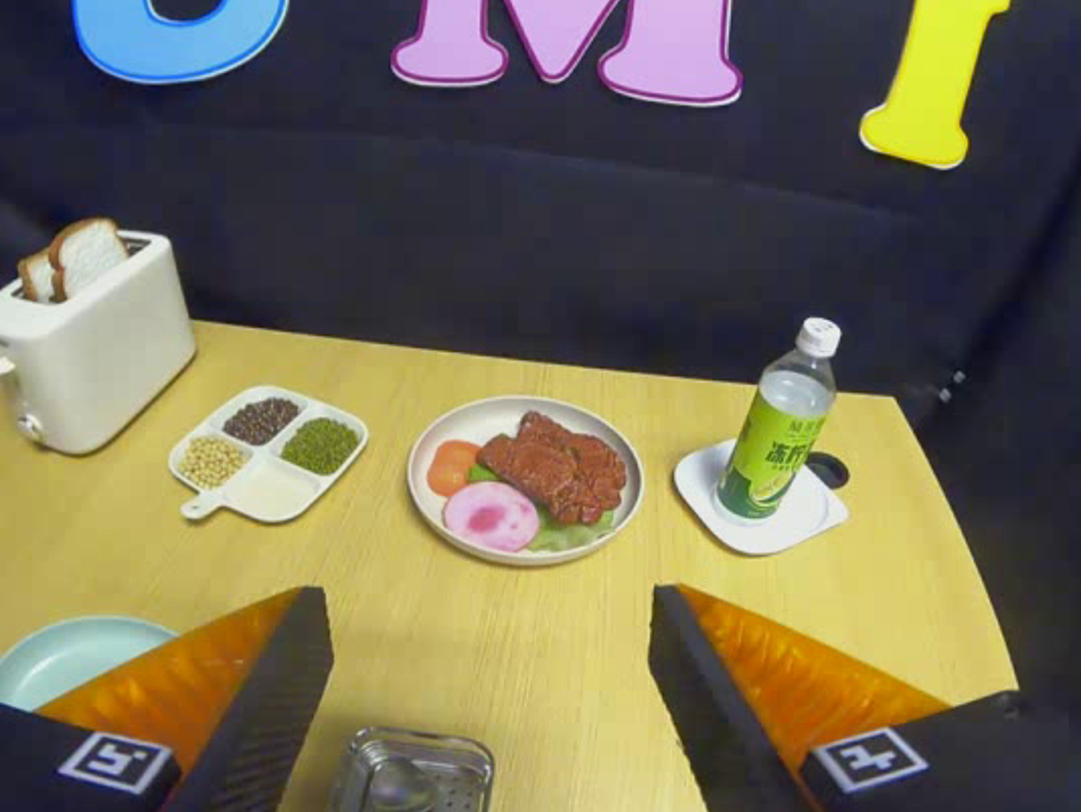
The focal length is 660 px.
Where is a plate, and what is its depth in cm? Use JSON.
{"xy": [490, 416], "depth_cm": 63.9}
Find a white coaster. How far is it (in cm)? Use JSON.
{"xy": [814, 513], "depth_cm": 50.8}
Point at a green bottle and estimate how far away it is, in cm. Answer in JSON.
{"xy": [796, 391], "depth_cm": 43.3}
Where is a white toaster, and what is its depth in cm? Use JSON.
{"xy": [94, 351], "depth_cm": 53.7}
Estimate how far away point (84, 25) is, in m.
0.553
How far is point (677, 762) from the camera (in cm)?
32.4
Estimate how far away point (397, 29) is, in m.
0.560
